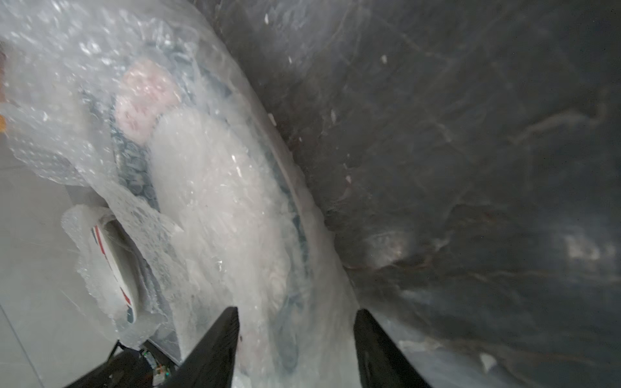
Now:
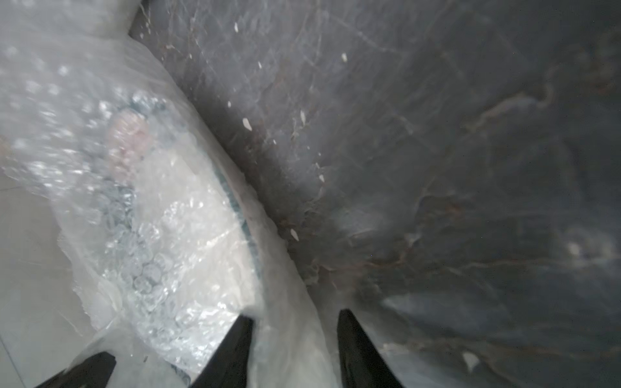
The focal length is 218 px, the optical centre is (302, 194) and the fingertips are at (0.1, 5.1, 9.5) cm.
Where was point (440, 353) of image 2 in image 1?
[457, 352]
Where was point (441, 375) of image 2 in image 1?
[457, 373]
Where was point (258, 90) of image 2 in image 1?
[286, 86]
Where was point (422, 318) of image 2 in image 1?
[442, 320]
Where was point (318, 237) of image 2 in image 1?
[339, 236]
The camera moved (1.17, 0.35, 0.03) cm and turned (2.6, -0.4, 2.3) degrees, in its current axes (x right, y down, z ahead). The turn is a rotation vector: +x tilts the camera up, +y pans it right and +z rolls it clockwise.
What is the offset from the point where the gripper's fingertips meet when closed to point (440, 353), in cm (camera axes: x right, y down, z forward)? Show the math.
Match in image 1: (457, 352)
Lens distortion: small
With the camera's turn undone = (457, 352) rotated by (-2.6, 0.4, -2.3) degrees = (471, 362)
Parallax in x = 471 - 440 = 31 px
Pixels from centre = 471 - 302 = 169 px
Depth = (focal length · move right - pixels from centre · move ahead) / parallax = (218 · 1.17 - 169 · 0.03) / 31 = (255.06 - 5.07) / 31 = 249.99 / 31 = 8.1 cm
Right of the camera ≈ 5.1 cm
Down from the camera ≈ 5.5 cm
From the fingertips = (right, down, depth) - fingertips = (5.1, 5.5, 8.1) - (0.1, 5.1, 9.5) = (5.0, 0.4, -1.4) cm
Is that point where the fingertips would close? no
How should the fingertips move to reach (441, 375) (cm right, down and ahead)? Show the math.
Match in image 1: (457, 373)
Lens distortion: small
With the camera's turn undone = (457, 373) rotated by (-2.6, 0.4, -2.3) degrees = (473, 384)
Parallax in x = 473 - 441 = 32 px
Pixels from centre = 473 - 302 = 171 px
Depth = (focal length · move right - pixels from centre · move ahead) / parallax = (218 · 1.17 - 171 · 0.03) / 32 = (255.06 - 5.13) / 32 = 249.93 / 32 = 7.8 cm
Right of the camera ≈ 5.0 cm
Down from the camera ≈ 6.1 cm
From the fingertips = (right, down, depth) - fingertips = (5.0, 6.1, 7.8) - (0.1, 5.1, 9.5) = (4.9, 1.0, -1.7) cm
Is that point where the fingertips would close? no
